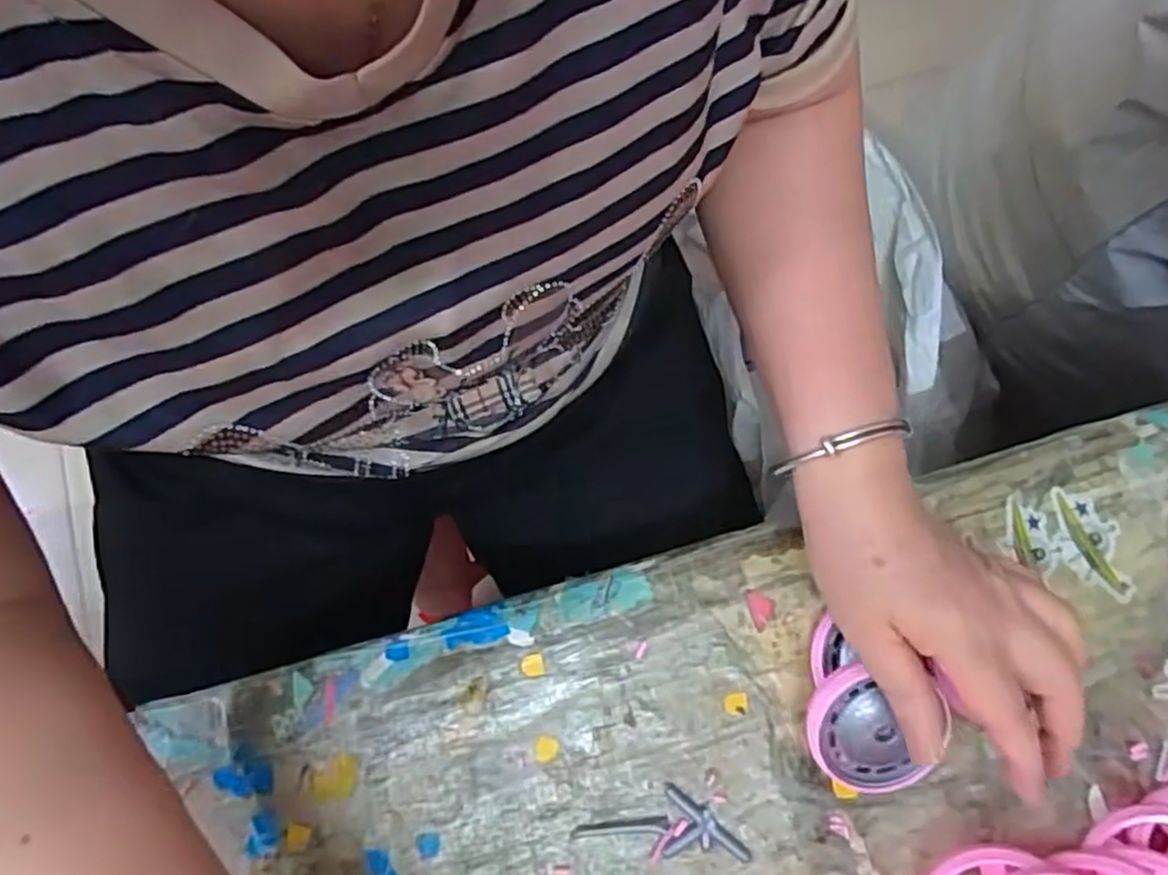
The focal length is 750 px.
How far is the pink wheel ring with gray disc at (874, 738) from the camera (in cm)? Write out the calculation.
Endpoints: (829, 675), (907, 787)
Physical size ≈ 6.3 cm
Apparent size = √((907 - 829)² + (787 - 675)²) = 136 px
Depth = focal length × physical size / apparent size = 750 × 6.3 / 136 = 34.7 cm
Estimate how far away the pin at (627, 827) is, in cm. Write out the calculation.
Endpoints: (574, 827), (671, 824)
Physical size ≈ 4.5 cm
Apparent size = √((671 - 574)² + (827 - 824)²) = 97 px
Depth = focal length × physical size / apparent size = 750 × 4.5 / 97 = 34.8 cm
